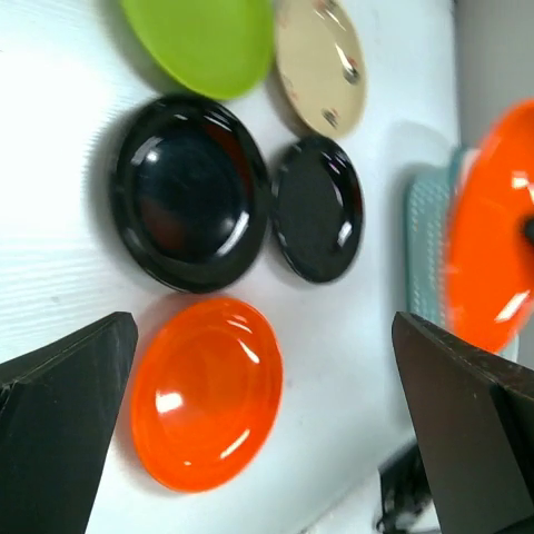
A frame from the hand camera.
### Image-space vertical direction of the black plate at (190, 197) relative to the green plate at (213, 45): up or down?
down

### Hey, quick one: is the orange plate at (210, 375) or the beige plate at (322, 67) closer to the gripper's fingertips?
orange plate

### fingertips to the left of the green plate at (213, 45)?
no

### The beige plate at (322, 67) stays where it is. Does the black plate at (190, 197) need to be moved left or right to reach it?
right

